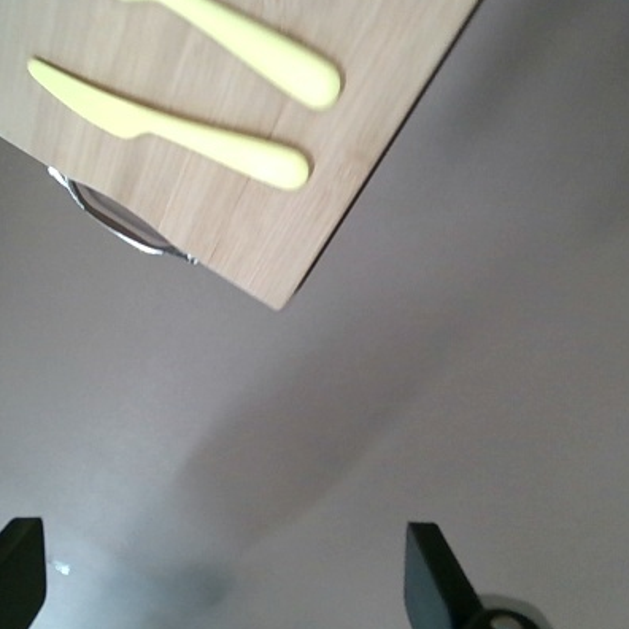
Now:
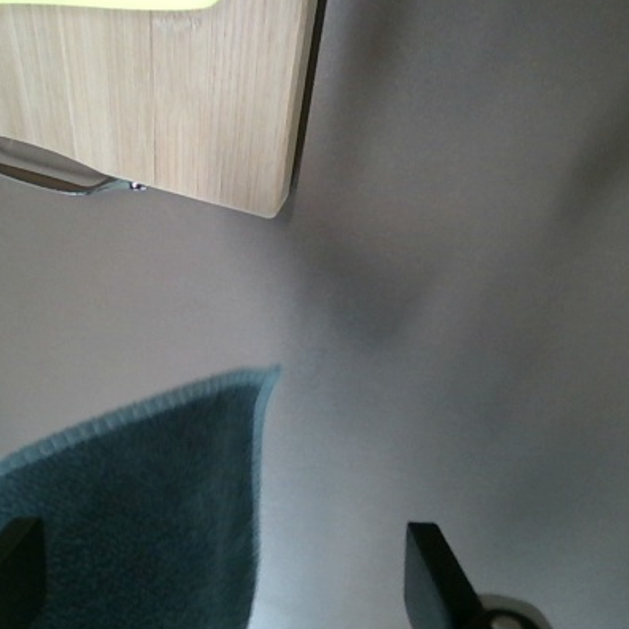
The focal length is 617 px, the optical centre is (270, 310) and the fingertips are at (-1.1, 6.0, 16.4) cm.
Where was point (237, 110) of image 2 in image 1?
[282, 243]
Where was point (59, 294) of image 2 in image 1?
[91, 304]
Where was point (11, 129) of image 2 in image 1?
[119, 196]
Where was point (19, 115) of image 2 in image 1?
[130, 191]
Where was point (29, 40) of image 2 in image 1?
[161, 156]
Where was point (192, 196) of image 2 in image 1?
[230, 279]
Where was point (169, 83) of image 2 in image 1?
[244, 214]
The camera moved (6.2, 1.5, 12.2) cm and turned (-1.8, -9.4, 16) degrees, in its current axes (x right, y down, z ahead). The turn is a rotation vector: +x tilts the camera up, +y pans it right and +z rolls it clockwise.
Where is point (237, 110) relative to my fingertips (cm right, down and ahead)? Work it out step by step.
In image 1: (282, 243)
Lens distortion: small
With the camera's turn undone = (282, 243) rotated by (1.8, 9.4, -16) degrees = (361, 207)
Parallax in x = 361 − 237 = 124 px
Pixels from centre = 361 − 270 = 91 px
Depth = (focal length × move right − pixels from centre × move ahead) / parallax = (617 × 6.2 − 91 × 12.2) / 124 = (3825.4 − 1110.2) / 124 = 2715.2 / 124 = 21.9 cm
Right of the camera = (x − centre x) × depth / focal length = (237 − 270) × 21.9 / 617 = -1.2 cm
Down from the camera = (y − centre y) × depth / focal length = (110 − 310) × 21.9 / 617 = -7.1 cm
Offset = (right, down, depth) − fingertips = (-1.2, -7.1, 21.9) − (-1.1, 6.0, 16.4) = (-0.1, -13.1, 5.5) cm
Would closing now pinch that exact spot? no
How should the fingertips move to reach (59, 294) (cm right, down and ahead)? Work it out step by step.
In image 1: (91, 304)
Lens distortion: small
With the camera's turn undone = (91, 304) rotated by (1.8, 9.4, -16) degrees = (198, 320)
Parallax in x = 198 − 59 = 139 px
Pixels from centre = 198 − 270 = -72 px
Depth = (focal length × move right − pixels from centre × move ahead) / parallax = (617 × 6.2 − (-72) × 12.2) / 139 = (3825.4 − (-878.4)) / 139 = 4703.8 / 139 = 33.8 cm
Right of the camera = (x − centre x) × depth / focal length = (59 − 270) × 33.8 / 617 = -11.6 cm
Down from the camera = (y − centre y) × depth / focal length = (294 − 310) × 33.8 / 617 = -0.9 cm
Offset = (right, down, depth) − fingertips = (-11.6, -0.9, 33.8) − (-1.1, 6.0, 16.4) = (-10.5, -6.9, 17.4) cm
Would closing now pinch that exact spot? no
